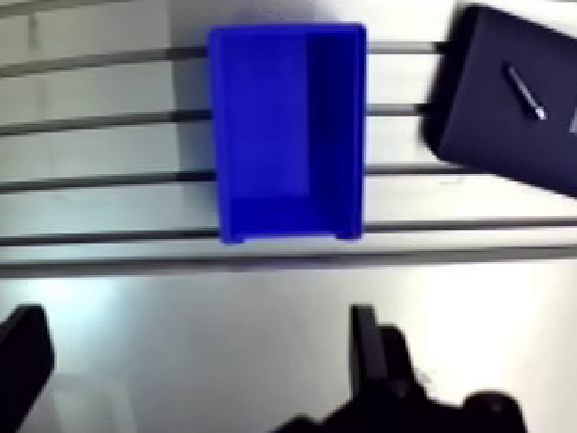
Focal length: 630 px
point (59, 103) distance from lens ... 18.7 in
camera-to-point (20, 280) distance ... 20.1 in
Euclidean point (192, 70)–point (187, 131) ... 1.9 in
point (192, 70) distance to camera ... 18.5 in
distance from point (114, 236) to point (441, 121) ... 11.4 in
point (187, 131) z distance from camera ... 19.2 in
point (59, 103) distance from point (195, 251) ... 6.7 in
